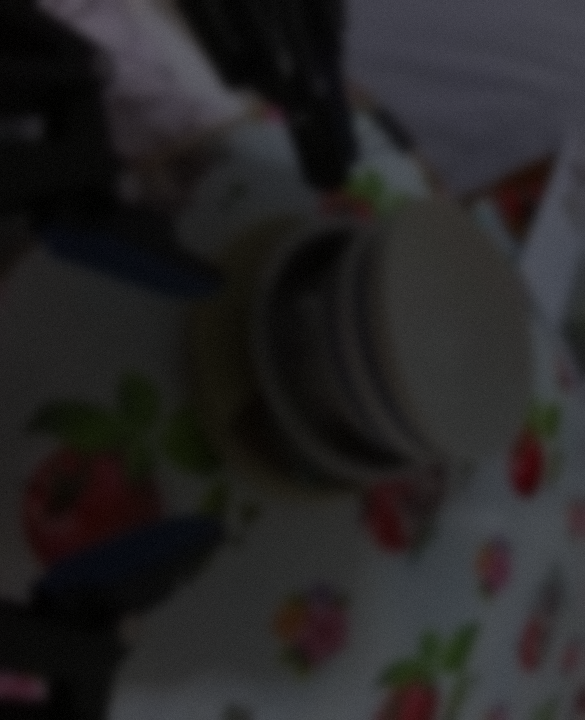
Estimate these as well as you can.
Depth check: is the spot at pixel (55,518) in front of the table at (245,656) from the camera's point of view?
Yep
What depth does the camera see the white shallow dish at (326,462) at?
The depth of the white shallow dish at (326,462) is 6.9 inches.
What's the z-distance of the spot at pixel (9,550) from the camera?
The camera's distance to the spot at pixel (9,550) comes out to 6.0 inches.
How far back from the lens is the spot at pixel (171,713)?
The depth of the spot at pixel (171,713) is 6.5 inches.
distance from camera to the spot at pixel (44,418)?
The spot at pixel (44,418) appears at a camera distance of 6.9 inches.
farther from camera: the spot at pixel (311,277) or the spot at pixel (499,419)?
In terms of distance to the camera, between the spot at pixel (311,277) and the spot at pixel (499,419) the larger belongs to the spot at pixel (311,277).
